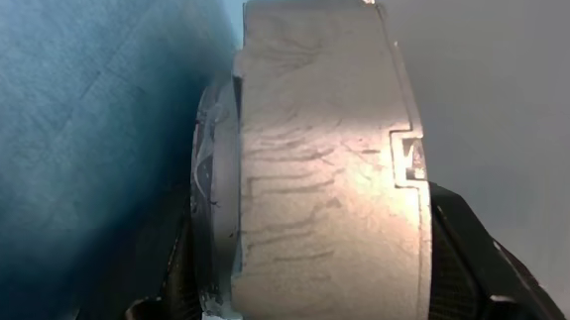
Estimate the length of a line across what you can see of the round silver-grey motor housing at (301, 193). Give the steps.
Real span ≈ 4.2 cm
Opposite edges: (191, 200), (428, 187)
Span in the image = sqrt((428 - 191)^2 + (200 - 187)^2) = 237 px
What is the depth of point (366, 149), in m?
0.06
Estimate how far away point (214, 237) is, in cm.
7.2
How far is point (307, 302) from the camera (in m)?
0.06
